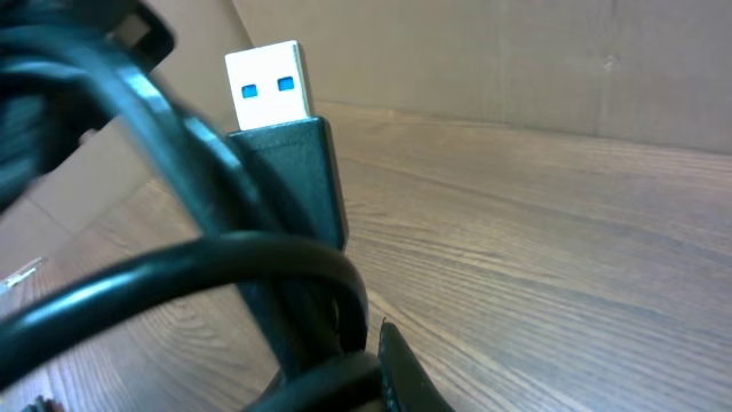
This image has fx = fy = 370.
Q1. what's the real distance the surface at x=485, y=345 to the surface at x=437, y=69
Use cm.
A1. 47.0

Q2. Please tell me the depth of the surface at x=615, y=275 as seen from the camera. Use cm.
A2. 39.9

Q3. what depth is the surface at x=156, y=342 at
Use cm.
A3. 53.8

Q4. Is the camera closer to the surface at x=572, y=119 than to the surface at x=485, y=345? Return a boolean.
A4. false

Q5. Need depth of the surface at x=657, y=132 from the camera. Use cm.
A5. 49.6

Q6. is the surface at x=434, y=246 further away than 39 centimetres from cam
Return a boolean.
A6. true

Q7. I'd like the distance from the camera to the surface at x=437, y=69. Use cm.
A7. 65.6

Q8. What's the 3D distance the surface at x=657, y=132 to the surface at x=572, y=119? Use cm.
A8. 10.6

